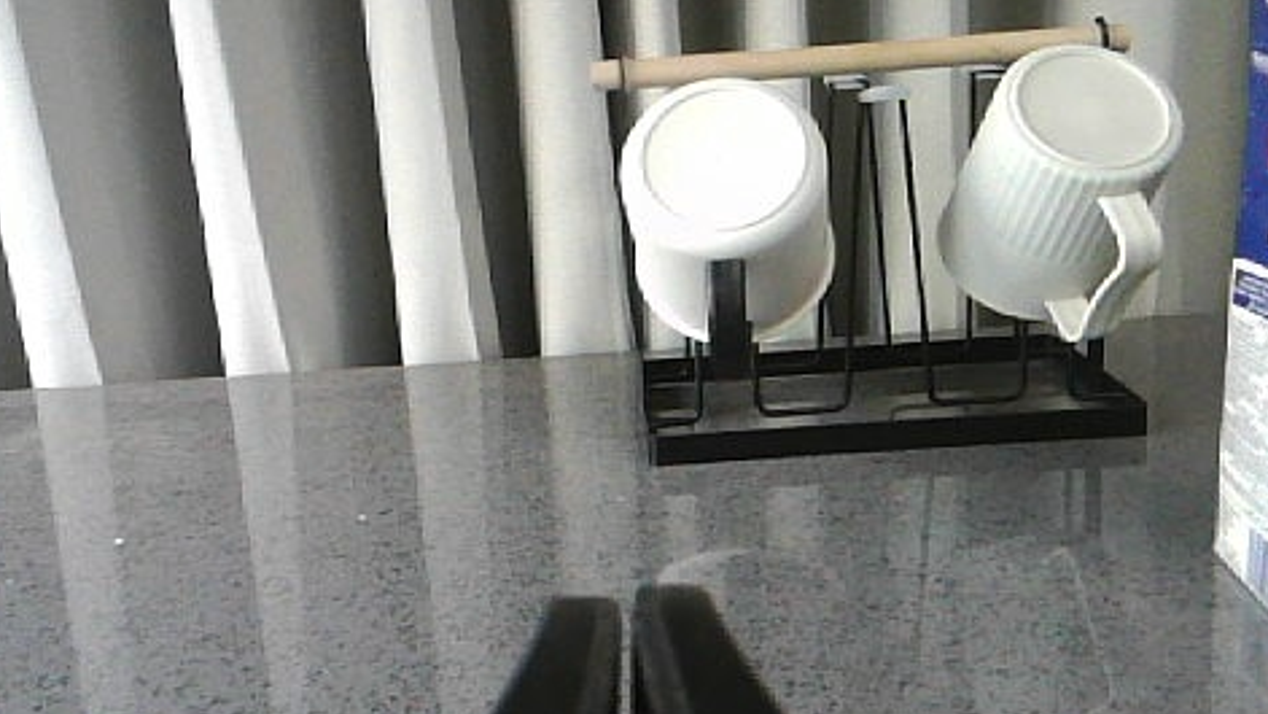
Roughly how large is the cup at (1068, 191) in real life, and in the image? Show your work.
Physical size ≈ 12.0 cm
Endpoints: (1017, 316), (1125, 58)
Size in pixels = √((1125 − 1017)² + (316 − 58)²) = 280 px
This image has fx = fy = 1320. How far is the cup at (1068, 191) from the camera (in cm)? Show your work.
Depth = focal length × physical size ÷ size in pixels = 1320 × 12.0 ÷ 280 = 56.6 cm
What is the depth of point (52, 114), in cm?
74.4
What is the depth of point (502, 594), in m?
0.48
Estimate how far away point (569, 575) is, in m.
0.50
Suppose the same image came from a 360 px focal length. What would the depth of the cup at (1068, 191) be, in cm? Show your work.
Depth = focal length × physical size ÷ size in pixels = 360 × 12.0 ÷ 280 = 15.4 cm
